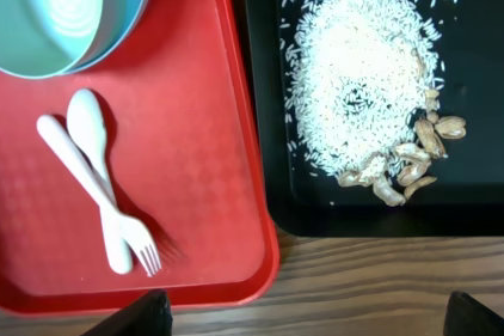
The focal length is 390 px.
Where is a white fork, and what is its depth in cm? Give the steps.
Position in the image: (136, 234)
Opposite edges: (43, 116), (160, 268)
Size in the image = sqrt((160 - 43)**2 + (268 - 116)**2) = 192 px
Real size ~ 15.7 cm
Distance = focal length * real size / size in the image = 390 * 15.7 / 192 = 31.9 cm
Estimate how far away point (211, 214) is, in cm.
31.8
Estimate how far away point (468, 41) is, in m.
0.255
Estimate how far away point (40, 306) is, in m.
0.362
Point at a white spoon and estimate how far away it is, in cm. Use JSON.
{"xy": [86, 127], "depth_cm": 30.8}
